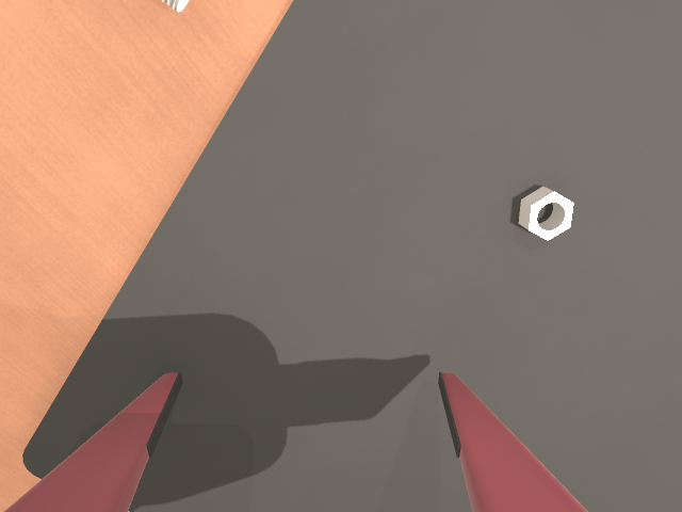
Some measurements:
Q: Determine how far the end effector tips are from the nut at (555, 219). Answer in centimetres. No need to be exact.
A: Distance is 9 cm.
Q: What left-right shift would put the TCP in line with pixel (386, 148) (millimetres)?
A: 22 mm right, more or less.
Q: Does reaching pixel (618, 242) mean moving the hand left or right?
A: I'd say right.
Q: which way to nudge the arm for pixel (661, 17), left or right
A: Easy: right.
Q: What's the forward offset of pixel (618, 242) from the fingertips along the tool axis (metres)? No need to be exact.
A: 0.02 m more.
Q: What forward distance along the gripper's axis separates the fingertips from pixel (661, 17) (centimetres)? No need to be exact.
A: It's 3 cm.
